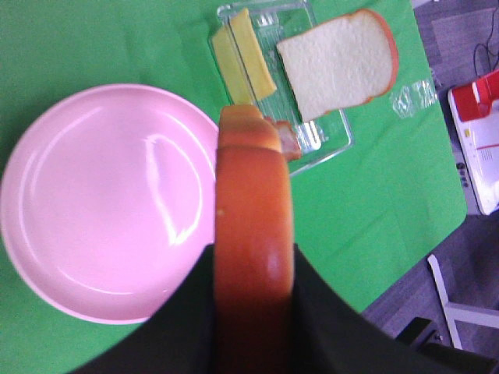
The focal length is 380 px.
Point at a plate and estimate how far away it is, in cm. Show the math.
Location: (100, 202)
Edges: (102, 322), (111, 85)
Span in the image = √((111 − 102)² + (322 − 85)²) = 237 px
Real span ≈ 19.4 cm
Depth = focal length × real span ÷ span in the image = 380 × 19.4 ÷ 237 = 31.1 cm
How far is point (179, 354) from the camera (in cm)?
6.4
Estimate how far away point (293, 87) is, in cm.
48.9
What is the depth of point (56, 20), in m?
0.344
